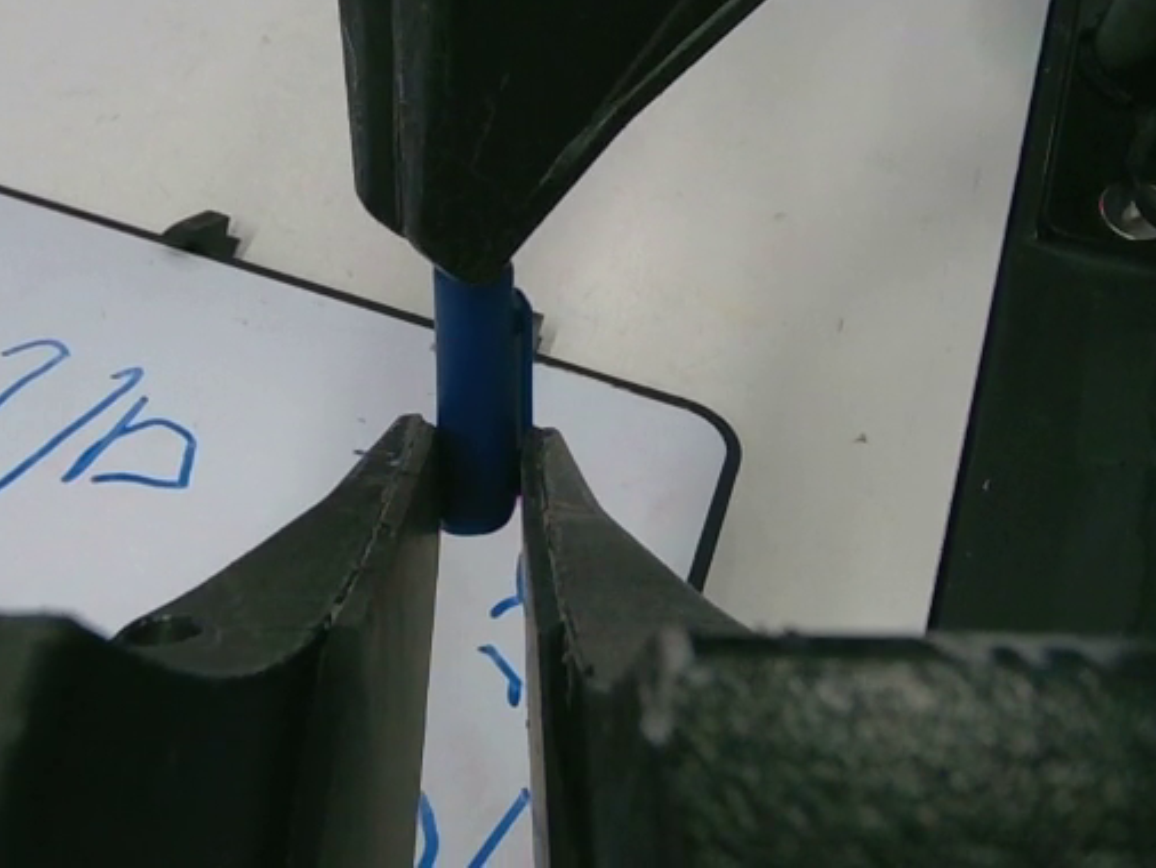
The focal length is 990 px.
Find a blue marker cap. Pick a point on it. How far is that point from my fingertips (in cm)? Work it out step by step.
Where the fingertips would meet: pixel (478, 444), depth ≈ 14.9 cm
Blue marker cap: pixel (480, 314), depth ≈ 13.6 cm
Forward = object depth − fingertip depth = 13.6 − 14.9 = -1.3 cm
Right of the fingertips ≈ 0.1 cm
Down from the fingertips ≈ -1.9 cm
Total distance = √(forward² + right² + down²) = √((-1.3)² + 0.1² + (-1.9)²) = 2.3 cm
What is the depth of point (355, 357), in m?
0.379
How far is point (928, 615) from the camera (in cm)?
36.3
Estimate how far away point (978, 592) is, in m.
0.362
